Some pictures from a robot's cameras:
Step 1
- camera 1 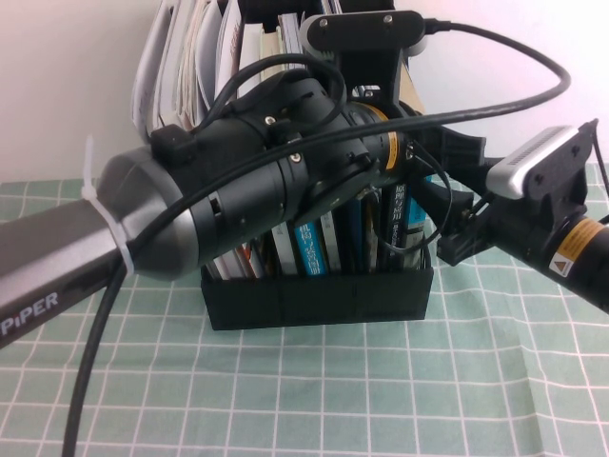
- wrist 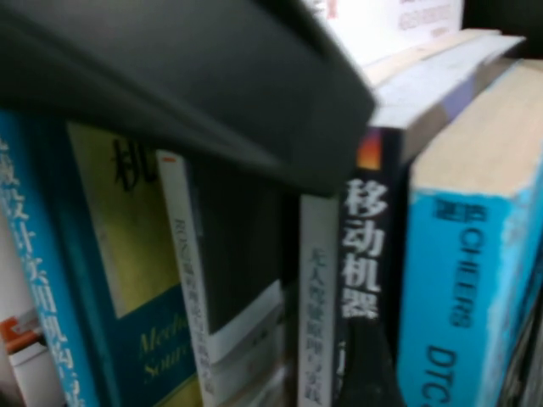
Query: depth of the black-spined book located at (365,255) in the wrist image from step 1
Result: Approximately 136 mm.
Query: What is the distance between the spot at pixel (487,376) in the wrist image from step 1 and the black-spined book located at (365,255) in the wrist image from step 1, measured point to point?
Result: My estimate is 41 mm.
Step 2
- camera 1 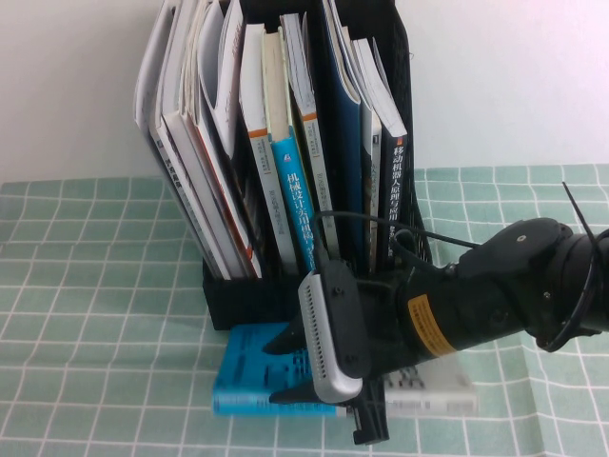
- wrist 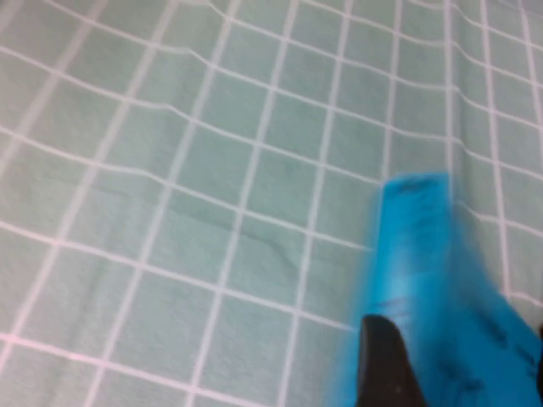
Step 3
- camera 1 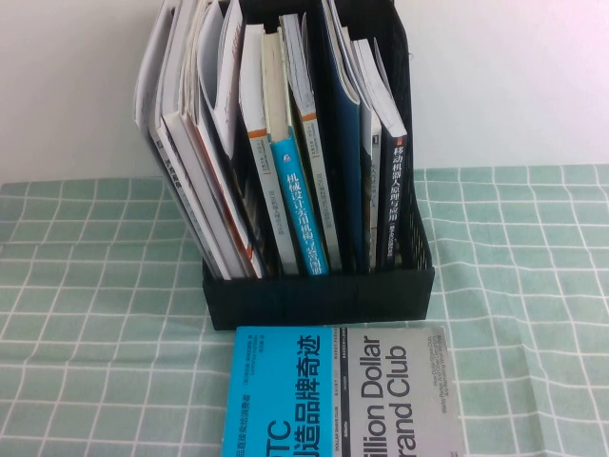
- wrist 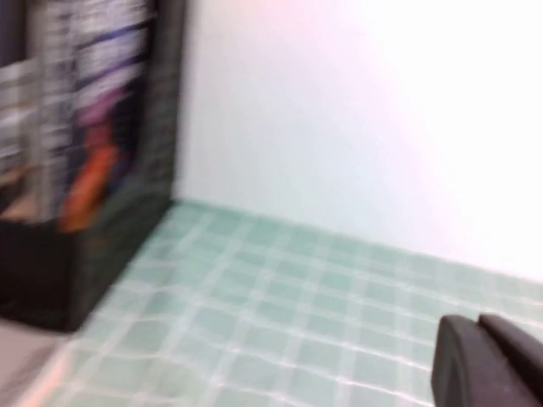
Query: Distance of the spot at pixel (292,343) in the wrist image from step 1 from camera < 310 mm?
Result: Yes.
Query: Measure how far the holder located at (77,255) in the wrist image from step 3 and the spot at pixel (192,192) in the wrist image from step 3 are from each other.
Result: Just about 261 mm.
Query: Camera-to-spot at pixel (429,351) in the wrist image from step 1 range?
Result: The camera is 132 mm from the spot at pixel (429,351) in the wrist image from step 1.
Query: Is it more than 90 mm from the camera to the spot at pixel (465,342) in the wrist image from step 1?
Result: Yes.
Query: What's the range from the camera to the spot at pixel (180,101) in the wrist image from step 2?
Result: I'd estimate 297 mm.
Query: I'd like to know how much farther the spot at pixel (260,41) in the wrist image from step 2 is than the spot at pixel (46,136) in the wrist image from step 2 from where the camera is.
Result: 69 mm more distance.
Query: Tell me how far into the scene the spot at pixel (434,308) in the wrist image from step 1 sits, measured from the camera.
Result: The depth is 127 mm.
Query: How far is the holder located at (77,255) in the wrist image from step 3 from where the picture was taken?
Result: 337 mm or so.
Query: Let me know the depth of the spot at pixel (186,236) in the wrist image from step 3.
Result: Approximately 501 mm.
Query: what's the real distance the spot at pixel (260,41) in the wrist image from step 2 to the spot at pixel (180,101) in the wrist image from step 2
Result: They're about 78 mm apart.
